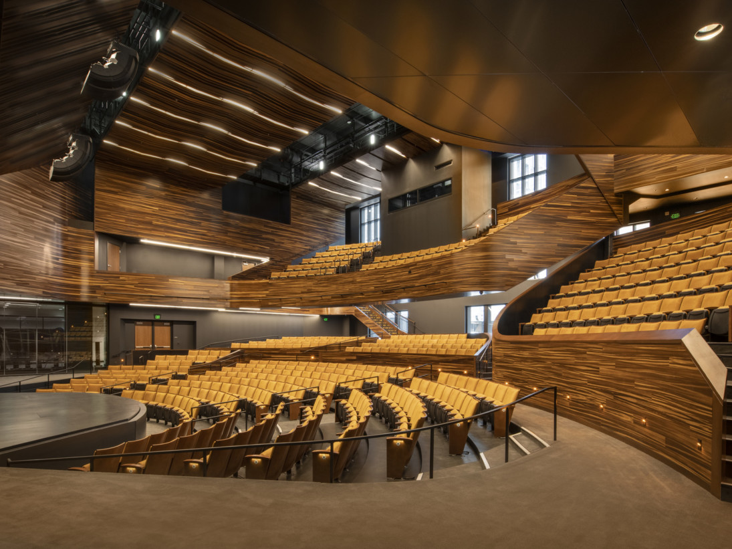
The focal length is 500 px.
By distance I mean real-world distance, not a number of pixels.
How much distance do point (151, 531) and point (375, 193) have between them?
553 inches

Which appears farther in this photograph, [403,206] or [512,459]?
[403,206]

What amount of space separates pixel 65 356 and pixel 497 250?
29.4 ft

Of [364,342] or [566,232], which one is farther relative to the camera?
[364,342]

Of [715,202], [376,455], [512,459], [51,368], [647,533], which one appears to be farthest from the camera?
[51,368]

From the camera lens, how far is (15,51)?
16.5ft

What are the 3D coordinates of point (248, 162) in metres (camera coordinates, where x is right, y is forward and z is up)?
(-2.76, 11.75, 2.63)

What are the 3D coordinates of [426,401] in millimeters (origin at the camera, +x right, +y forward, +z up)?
(608, 5092, -1277)

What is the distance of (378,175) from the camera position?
1392cm

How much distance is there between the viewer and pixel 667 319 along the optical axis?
443 centimetres

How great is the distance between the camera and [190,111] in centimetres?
914

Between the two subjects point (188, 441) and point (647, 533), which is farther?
point (188, 441)

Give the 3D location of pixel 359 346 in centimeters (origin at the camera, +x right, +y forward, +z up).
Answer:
(-12, 972, -138)

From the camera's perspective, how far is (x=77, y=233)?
1021 centimetres

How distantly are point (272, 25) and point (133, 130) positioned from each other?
8.85 m

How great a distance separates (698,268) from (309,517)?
17.1 feet

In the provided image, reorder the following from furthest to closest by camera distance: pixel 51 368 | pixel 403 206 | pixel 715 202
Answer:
pixel 403 206 → pixel 51 368 → pixel 715 202

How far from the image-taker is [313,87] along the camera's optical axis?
8.64 m

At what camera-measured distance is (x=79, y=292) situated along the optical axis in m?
10.2

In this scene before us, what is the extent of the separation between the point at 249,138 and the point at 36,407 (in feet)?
23.0

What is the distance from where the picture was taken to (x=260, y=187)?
47.1 ft

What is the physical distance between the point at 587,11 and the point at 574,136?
126 centimetres

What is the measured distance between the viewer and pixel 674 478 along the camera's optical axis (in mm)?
2825
